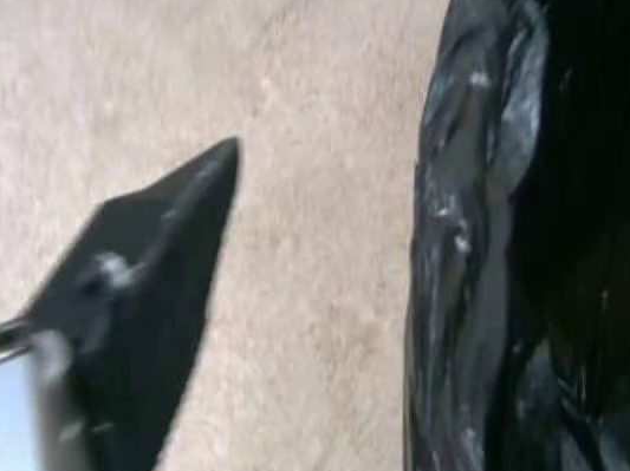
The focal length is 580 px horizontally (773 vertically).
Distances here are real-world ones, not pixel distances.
Give an estimate of the distance between point (357, 19) and point (404, 20). No need to be exact.
3 cm
Give an estimate of the distance between point (59, 233) and point (253, 262). No need to be exact.
13 cm
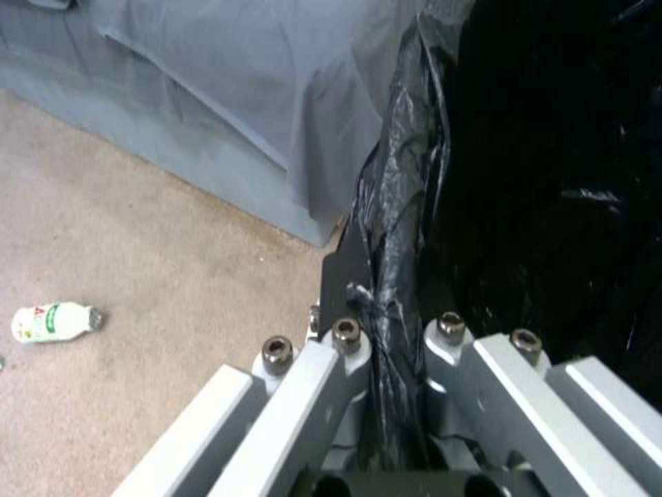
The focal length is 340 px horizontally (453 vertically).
Give an estimate of the distance between point (167, 326) and point (145, 227). No need to be exact.
21 cm
Give an estimate of the distance between point (234, 219) and point (107, 254). No need to be exact.
26 cm
